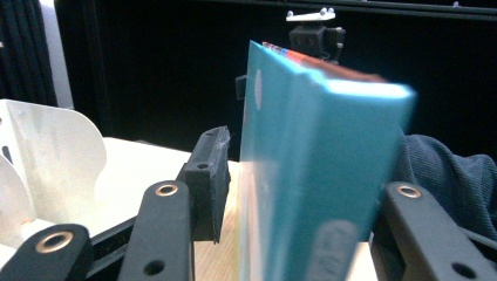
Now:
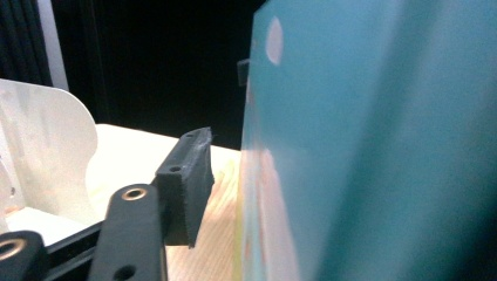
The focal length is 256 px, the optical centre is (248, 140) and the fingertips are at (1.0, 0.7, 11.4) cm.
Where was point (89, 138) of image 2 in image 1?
[98, 153]
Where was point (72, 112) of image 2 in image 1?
[82, 130]
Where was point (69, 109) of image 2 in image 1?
[79, 127]
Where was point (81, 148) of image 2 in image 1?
[90, 162]
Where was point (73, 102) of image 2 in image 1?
[82, 121]
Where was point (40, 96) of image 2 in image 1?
[52, 116]
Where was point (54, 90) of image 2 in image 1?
[65, 111]
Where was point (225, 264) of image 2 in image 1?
[225, 271]
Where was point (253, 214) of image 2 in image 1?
[248, 223]
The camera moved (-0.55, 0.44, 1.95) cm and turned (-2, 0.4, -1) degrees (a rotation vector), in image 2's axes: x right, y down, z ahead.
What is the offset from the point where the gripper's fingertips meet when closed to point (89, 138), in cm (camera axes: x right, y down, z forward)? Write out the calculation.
Match in image 1: (98, 153)
Lens distortion: small
Corrected for the turn = (98, 153) rotated by (2, -0.4, 1) degrees = (96, 141)
Shift in x = 96 − 89 = 7 px, too small to triangulate
Estimated depth ≈ 26.0 cm
Right of the camera ≈ -16.3 cm
Down from the camera ≈ -0.2 cm
Offset = (right, down, depth) − fingertips = (-16.3, -0.2, 26.0) − (1.0, 0.7, 11.4) = (-17.3, -0.9, 14.6) cm
If I closed now, would that point be between the fingertips? no
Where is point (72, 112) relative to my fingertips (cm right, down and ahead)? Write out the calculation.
Match in image 1: (82, 130)
Lens distortion: small
Corrected for the turn = (82, 130) rotated by (2, -0.4, 1) degrees = (79, 118)
Shift in x = 79 − 72 = 7 px, too small to triangulate
Estimated depth ≈ 25.3 cm
Right of the camera ≈ -17.7 cm
Down from the camera ≈ -2.8 cm
Offset = (right, down, depth) − fingertips = (-17.7, -2.8, 25.3) − (1.0, 0.7, 11.4) = (-18.7, -3.5, 13.9) cm
If I closed now, would that point be between the fingertips? no
